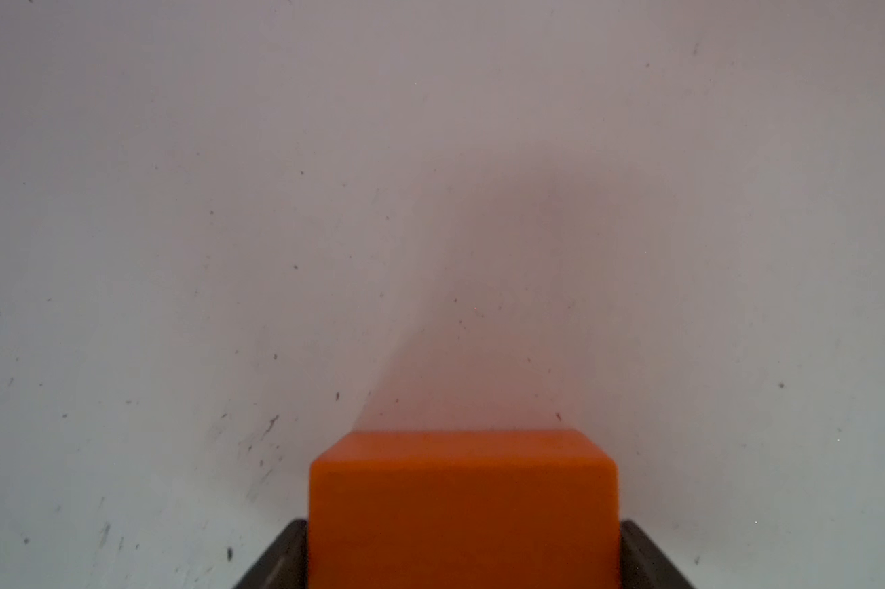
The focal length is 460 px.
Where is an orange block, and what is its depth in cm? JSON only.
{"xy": [461, 526], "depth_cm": 8.5}
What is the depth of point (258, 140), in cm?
12.5
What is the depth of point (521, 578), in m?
0.08
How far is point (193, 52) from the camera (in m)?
0.13
